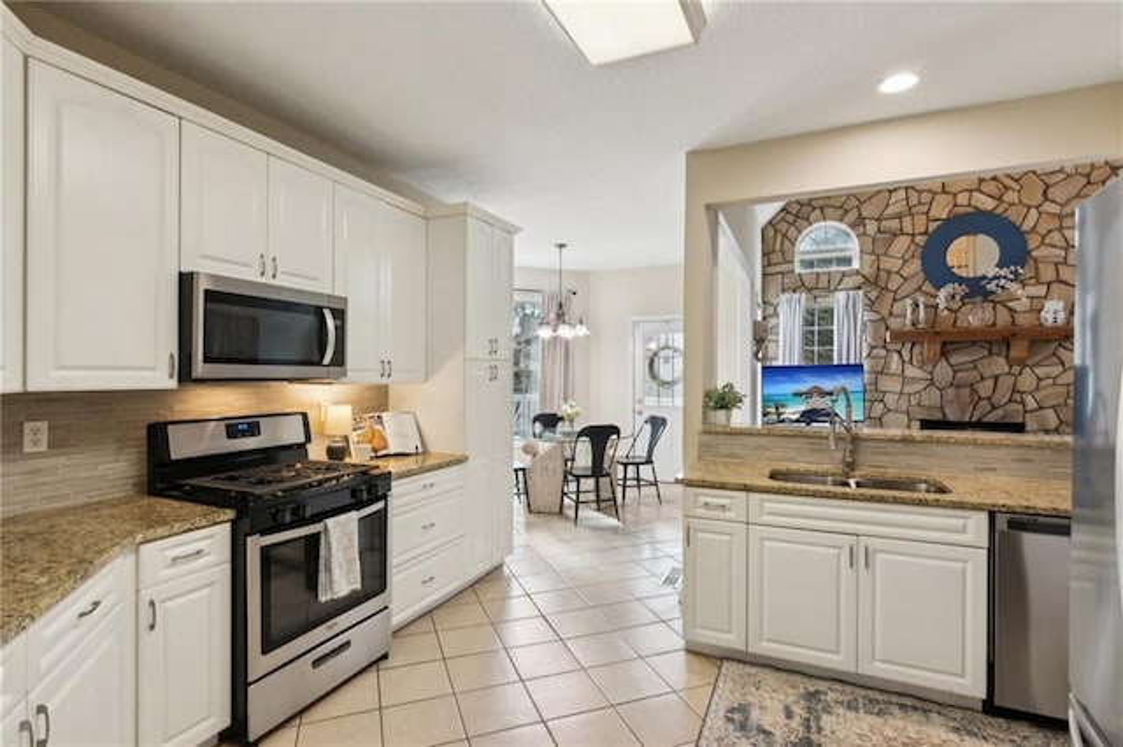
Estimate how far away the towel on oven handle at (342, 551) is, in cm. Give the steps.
Opposite edges: (339, 515), (339, 599)
Real size ≈ 35.4 cm
Size in pixels = 599 − 515 = 84 px
Focal length ≈ 580 px
Distance = focal length × real size / size in pixels = 580 × 35.4 / 84 = 244.4 cm
